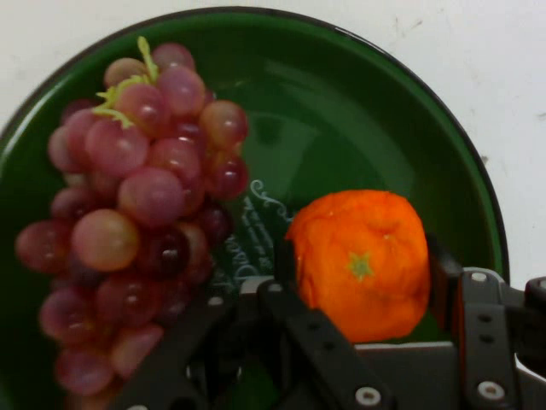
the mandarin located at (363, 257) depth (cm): 17
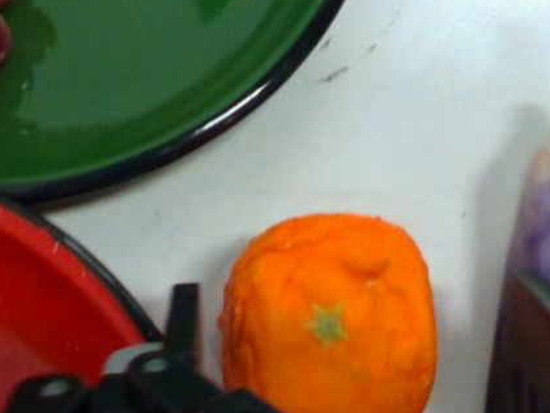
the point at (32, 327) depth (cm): 23
